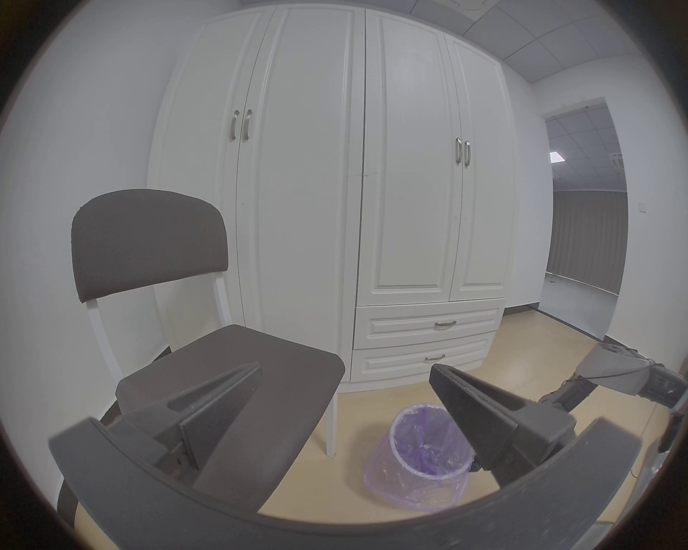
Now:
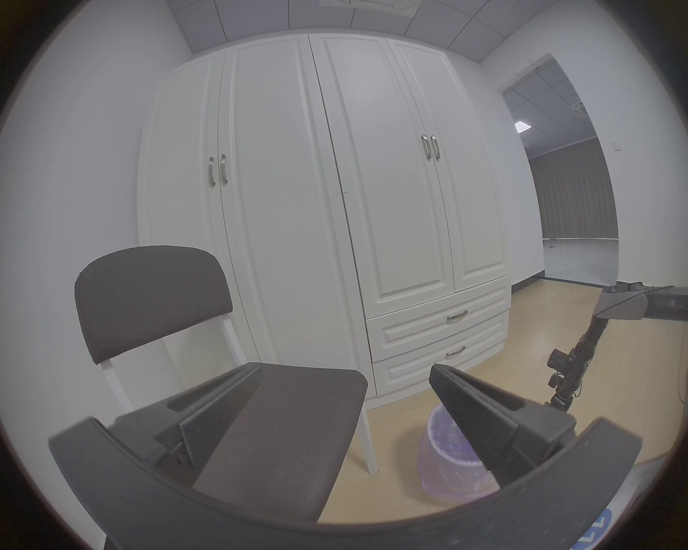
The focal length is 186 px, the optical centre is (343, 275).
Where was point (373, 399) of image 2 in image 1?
[346, 384]
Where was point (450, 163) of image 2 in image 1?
[478, 173]
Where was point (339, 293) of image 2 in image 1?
[337, 274]
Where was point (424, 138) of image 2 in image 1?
[458, 141]
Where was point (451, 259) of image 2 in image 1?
[454, 268]
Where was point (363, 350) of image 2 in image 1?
[347, 335]
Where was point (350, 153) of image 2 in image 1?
[380, 137]
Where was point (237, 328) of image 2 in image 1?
[228, 288]
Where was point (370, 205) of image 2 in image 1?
[387, 195]
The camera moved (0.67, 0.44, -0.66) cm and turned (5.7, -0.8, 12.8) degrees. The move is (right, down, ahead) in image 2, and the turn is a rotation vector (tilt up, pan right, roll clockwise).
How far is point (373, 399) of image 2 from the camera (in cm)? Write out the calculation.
Match in image 1: (346, 384)
Lens distortion: too large to triangulate
Depth: about 70.2 cm
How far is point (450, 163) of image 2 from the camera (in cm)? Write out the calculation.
Match in image 1: (478, 173)
Lens distortion: too large to triangulate
Depth: about 63.6 cm
